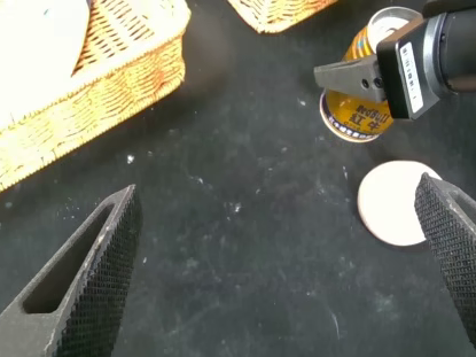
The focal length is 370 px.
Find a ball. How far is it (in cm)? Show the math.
Position in the image: (391, 204)
Opposite edges: (384, 241), (406, 161)
Apparent size = √((406 - 384)² + (241 - 161)²) = 83 px
True size ≈ 7.0 cm
Depth = focal length × true size / apparent size = 370 × 7.0 / 83 = 31.2 cm
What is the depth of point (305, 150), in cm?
32.0
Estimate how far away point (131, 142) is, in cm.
29.5
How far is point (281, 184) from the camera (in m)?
0.306
